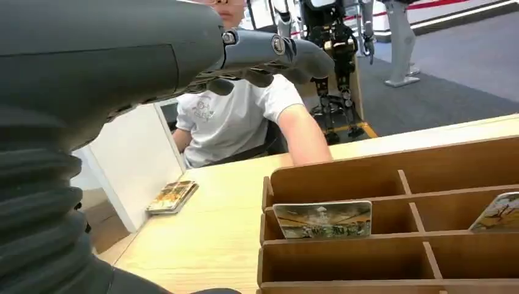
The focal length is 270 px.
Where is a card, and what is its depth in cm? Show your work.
Pixel: (327, 220)
Endpoints: (278, 222), (371, 218)
Apparent size = sqrt((371 - 278)^2 + (222 - 218)^2) = 93 px
Actual size: about 5.0 cm
Distance = focal length * actual size / apparent size = 270 * 5.0 / 93 = 14.5 cm
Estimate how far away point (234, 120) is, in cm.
63.6
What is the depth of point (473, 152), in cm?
16.8
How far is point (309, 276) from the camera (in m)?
0.171
